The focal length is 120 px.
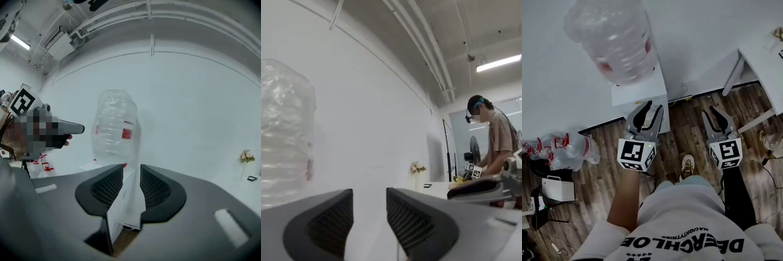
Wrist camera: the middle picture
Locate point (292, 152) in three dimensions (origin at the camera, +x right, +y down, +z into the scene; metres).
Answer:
(-0.201, 0.047, 0.192)

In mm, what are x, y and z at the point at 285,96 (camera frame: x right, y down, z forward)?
(-211, -73, 180)

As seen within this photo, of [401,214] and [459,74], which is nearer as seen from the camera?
[401,214]

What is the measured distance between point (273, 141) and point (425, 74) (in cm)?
360.0

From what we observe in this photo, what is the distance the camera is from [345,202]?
0.09 metres

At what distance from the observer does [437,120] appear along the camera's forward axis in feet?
10.51

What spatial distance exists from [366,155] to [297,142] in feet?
1.81

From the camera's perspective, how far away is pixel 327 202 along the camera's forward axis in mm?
75

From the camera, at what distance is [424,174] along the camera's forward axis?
4.331 feet

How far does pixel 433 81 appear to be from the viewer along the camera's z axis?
3.46 metres

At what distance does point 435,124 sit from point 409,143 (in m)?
1.83

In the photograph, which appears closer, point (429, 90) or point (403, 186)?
point (403, 186)

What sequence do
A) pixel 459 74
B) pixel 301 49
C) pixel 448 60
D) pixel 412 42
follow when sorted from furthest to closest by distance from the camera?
pixel 459 74
pixel 448 60
pixel 412 42
pixel 301 49

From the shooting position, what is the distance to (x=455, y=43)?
8.623 feet

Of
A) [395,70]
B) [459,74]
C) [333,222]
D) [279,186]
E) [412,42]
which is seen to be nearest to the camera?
[333,222]

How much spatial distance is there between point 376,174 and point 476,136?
11.812 ft

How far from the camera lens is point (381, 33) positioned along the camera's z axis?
1447 mm

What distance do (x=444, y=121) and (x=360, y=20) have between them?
193.6cm

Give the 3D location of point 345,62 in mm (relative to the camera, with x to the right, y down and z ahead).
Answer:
(-304, -486, 729)

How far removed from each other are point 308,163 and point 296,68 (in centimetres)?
50.4

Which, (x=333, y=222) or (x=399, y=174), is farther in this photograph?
(x=399, y=174)

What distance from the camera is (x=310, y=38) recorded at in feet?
1.66

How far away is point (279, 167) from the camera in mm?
160
